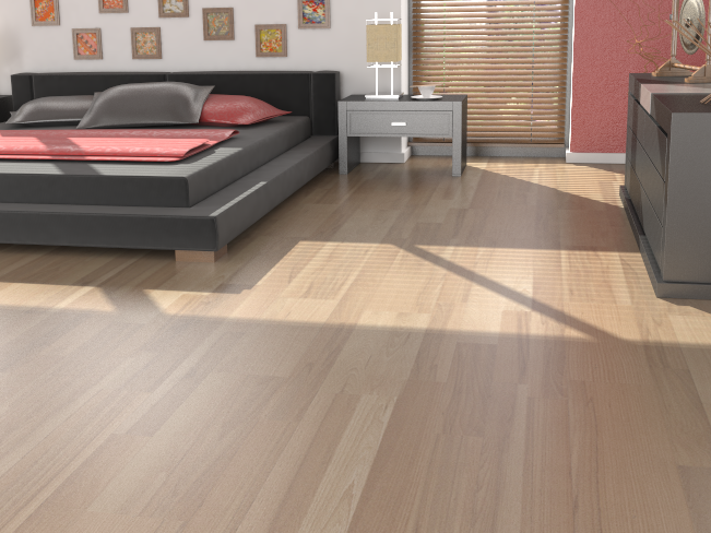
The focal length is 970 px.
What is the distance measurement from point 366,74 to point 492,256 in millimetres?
2402

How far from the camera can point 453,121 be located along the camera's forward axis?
5.39 meters

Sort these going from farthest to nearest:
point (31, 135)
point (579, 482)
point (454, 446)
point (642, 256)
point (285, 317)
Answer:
point (31, 135)
point (642, 256)
point (285, 317)
point (454, 446)
point (579, 482)

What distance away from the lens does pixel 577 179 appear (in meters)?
5.31

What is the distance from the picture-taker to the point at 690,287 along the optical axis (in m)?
3.22

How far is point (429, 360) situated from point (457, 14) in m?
3.73

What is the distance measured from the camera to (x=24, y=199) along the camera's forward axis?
3.95 metres

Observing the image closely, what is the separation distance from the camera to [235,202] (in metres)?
3.90

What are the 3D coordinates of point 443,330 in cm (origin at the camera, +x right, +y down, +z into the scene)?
(26, 19, 295)

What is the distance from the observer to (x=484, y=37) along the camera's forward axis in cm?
594

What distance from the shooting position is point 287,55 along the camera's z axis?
19.4 ft

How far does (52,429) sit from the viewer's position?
228 cm

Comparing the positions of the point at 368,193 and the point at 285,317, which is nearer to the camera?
the point at 285,317

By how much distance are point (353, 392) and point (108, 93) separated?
139 inches

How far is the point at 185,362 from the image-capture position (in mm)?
2706

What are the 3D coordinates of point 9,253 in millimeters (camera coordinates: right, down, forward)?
(-1412, -50, 3892)

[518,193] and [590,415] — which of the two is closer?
[590,415]

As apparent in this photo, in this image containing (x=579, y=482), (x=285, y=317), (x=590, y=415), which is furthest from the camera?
(x=285, y=317)

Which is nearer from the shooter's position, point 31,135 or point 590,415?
point 590,415

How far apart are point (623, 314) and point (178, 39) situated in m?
3.86

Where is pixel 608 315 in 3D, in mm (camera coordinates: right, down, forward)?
(787, 149, 3075)

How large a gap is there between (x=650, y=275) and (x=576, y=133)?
2.53 m

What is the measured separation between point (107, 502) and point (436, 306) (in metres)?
1.48
